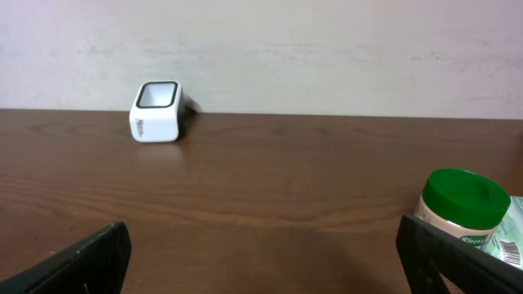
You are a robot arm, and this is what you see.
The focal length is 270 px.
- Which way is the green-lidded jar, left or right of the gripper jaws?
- Right
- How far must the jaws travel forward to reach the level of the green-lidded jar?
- 12.2 centimeters
